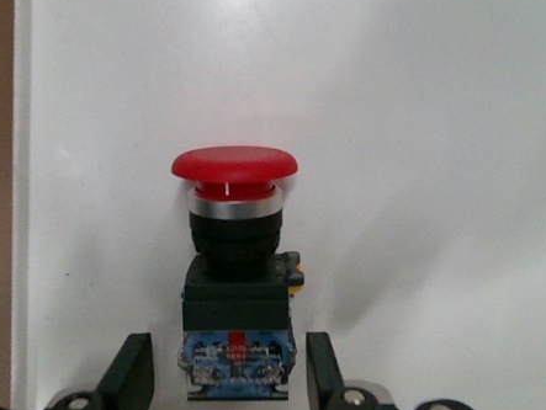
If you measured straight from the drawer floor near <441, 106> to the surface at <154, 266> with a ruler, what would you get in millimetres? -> 117 millimetres
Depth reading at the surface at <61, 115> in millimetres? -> 161 millimetres
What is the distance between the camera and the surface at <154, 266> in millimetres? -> 174 millimetres
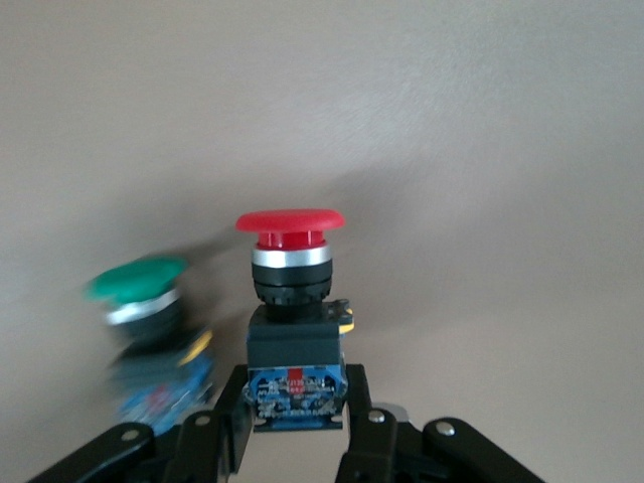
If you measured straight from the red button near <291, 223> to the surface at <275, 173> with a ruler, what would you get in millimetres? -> 60 millimetres
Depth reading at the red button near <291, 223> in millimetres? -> 137 millimetres
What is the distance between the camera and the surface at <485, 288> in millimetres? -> 205 millimetres
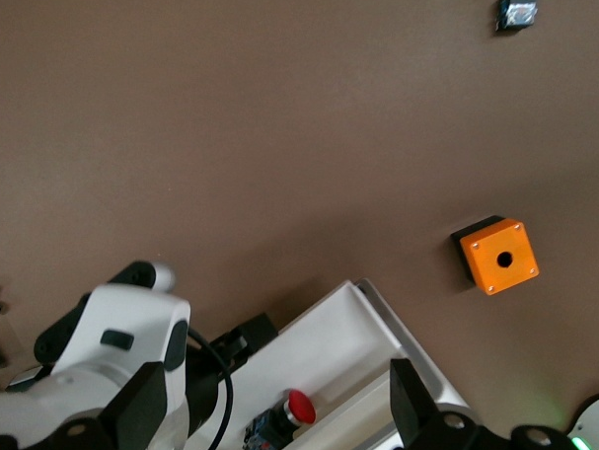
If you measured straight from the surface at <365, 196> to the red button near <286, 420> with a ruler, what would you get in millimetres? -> 302 millimetres
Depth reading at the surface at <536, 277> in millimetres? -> 563 millimetres
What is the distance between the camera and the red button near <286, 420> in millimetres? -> 414 millimetres
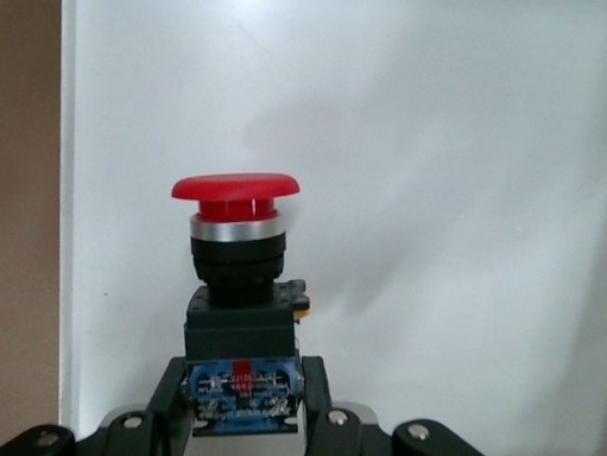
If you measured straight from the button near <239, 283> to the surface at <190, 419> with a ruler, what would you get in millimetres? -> 49 millimetres
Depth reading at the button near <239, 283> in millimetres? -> 137 millimetres
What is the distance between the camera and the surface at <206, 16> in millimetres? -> 175 millimetres
